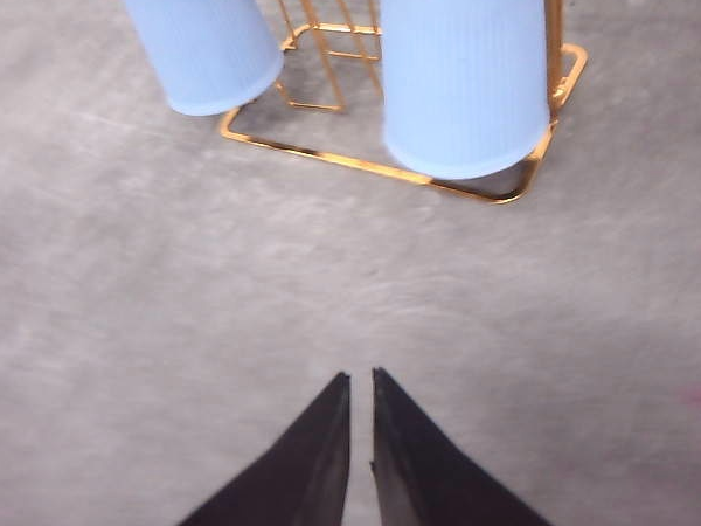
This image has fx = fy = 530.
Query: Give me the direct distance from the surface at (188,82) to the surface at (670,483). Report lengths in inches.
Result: I'd say 12.5 in.
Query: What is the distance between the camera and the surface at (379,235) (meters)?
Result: It's 0.302 m away.
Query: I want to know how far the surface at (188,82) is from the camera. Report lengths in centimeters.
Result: Approximately 32.3 cm.
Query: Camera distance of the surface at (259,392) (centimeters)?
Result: Its depth is about 26.9 cm.
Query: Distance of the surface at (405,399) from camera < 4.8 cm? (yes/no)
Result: no
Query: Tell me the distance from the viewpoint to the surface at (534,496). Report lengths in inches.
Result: Around 8.2 in.
